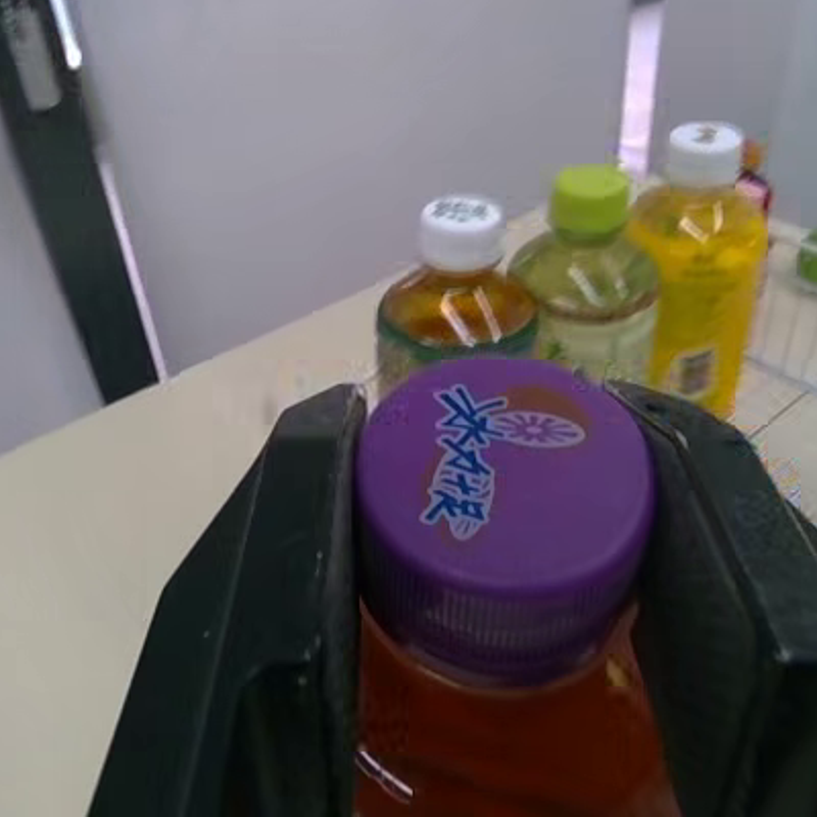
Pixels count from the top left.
If a gradient fades the image to black at its bottom edge, which of the green cap located at (587, 205) or the purple-capped bottle located at (505, 474) would be dimmed more?
=> the purple-capped bottle
If a crop box centered on the white cap located at (460, 233) were slid until it was centered on the green cap located at (587, 205), would it slide left or right?
=> right
Turn the image a quarter turn anticlockwise: which of the white cap located at (460, 233) or the purple-capped bottle located at (505, 474) is then nearer the left-hand edge?
=> the white cap
In an upside-down mirrored copy of this picture, flipped only top to bottom, which half holds the green cap located at (587, 205): left or right?
=> right
